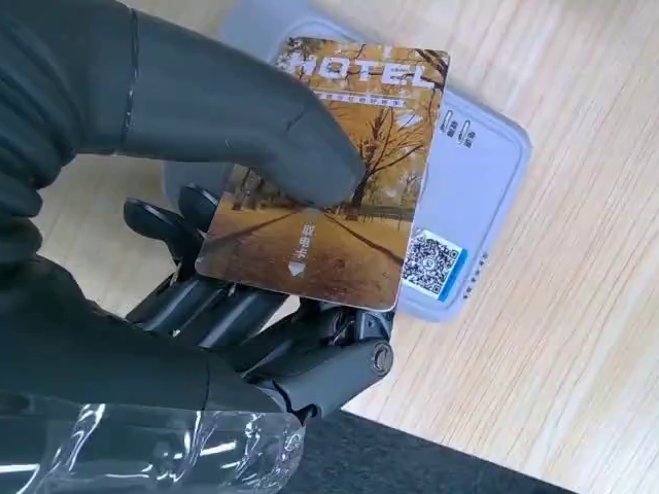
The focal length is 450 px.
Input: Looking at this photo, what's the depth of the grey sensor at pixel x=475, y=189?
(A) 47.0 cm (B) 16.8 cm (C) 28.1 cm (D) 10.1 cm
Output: B
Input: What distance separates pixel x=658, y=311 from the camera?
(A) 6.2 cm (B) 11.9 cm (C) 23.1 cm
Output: C
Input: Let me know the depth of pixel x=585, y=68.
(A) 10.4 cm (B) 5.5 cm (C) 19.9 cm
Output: C
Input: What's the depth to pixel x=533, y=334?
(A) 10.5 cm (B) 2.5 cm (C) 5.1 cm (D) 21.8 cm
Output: D
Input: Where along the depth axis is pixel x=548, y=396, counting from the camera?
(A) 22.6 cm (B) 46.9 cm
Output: A
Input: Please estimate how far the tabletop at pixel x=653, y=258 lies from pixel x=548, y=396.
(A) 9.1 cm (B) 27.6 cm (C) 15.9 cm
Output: A
